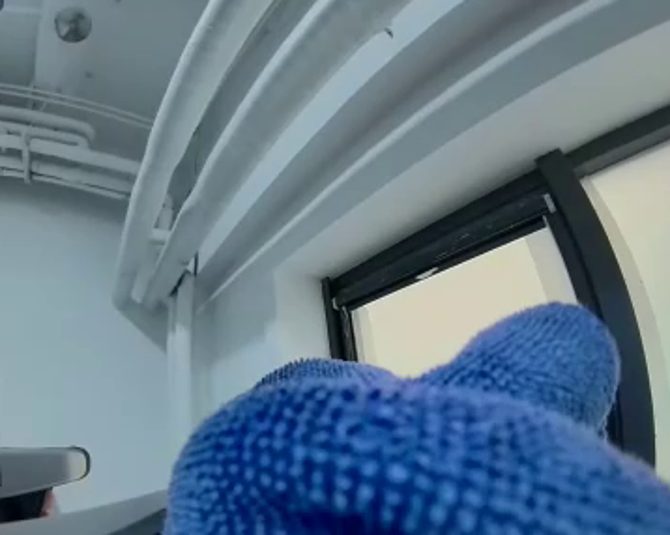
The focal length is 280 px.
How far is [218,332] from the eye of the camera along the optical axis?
4.693ft

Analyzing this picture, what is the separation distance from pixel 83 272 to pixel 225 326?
1.096 m

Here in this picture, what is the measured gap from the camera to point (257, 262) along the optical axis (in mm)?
1250

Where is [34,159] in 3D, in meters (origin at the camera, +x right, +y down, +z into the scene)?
(-1.755, -0.813, 1.171)

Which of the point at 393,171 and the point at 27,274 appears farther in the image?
the point at 27,274

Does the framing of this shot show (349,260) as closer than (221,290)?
Yes

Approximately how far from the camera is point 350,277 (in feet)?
4.019

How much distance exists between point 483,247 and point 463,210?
147 millimetres

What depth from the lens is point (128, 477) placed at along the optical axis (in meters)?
1.028

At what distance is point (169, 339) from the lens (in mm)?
1342

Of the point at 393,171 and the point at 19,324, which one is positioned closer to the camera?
the point at 393,171

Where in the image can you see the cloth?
(422,498)

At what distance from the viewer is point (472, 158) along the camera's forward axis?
75.4cm

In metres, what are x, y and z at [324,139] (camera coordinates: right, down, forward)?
(-0.023, -0.412, 0.916)

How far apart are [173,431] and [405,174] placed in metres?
1.438

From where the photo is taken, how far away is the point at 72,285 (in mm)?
1326

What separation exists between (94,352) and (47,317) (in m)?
0.373

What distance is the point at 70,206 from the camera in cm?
152.3
